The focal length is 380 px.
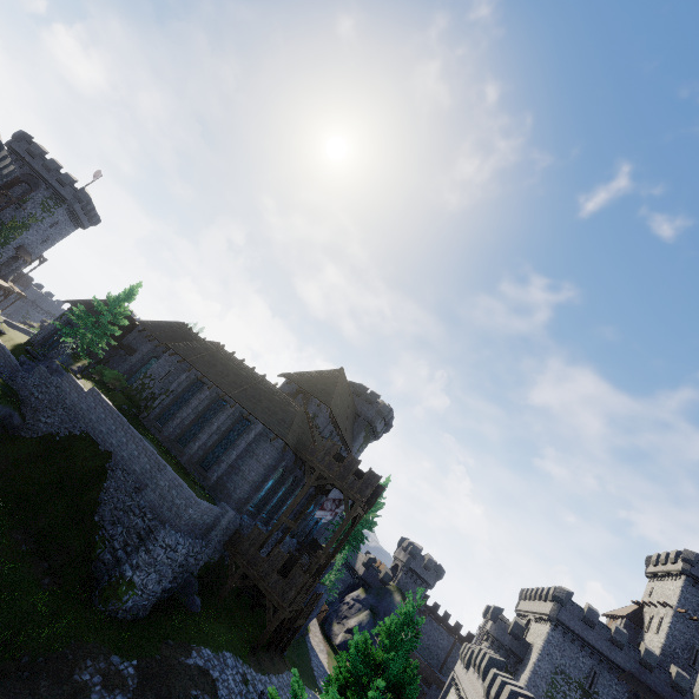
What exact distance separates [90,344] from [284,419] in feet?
58.7

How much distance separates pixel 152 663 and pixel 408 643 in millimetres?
14332

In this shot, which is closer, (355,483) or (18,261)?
(355,483)

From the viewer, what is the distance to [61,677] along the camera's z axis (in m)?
14.8

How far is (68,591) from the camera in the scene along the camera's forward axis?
1833cm

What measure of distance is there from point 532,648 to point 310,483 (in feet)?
139

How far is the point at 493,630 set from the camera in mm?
51966

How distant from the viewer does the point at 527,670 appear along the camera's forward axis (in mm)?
45590

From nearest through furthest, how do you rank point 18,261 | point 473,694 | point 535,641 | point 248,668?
point 248,668, point 473,694, point 535,641, point 18,261

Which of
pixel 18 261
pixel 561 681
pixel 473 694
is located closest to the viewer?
pixel 473 694

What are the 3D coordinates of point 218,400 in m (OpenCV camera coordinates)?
(-10.88, 4.24, 31.13)

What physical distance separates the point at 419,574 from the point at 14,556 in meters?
57.5

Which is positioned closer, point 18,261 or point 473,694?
point 473,694

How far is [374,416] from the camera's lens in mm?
53087

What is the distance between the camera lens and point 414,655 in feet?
174

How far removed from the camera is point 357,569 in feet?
208

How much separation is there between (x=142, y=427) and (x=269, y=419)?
1028cm

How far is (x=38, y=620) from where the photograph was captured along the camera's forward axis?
52.9 ft

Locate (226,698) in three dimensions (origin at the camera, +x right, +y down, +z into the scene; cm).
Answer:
(-592, 1680, 1834)

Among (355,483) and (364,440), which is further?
(364,440)

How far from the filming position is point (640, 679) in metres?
42.8

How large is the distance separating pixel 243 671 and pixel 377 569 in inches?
1769

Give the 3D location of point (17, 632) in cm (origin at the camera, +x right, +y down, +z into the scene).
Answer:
(-1355, 1154, 1529)
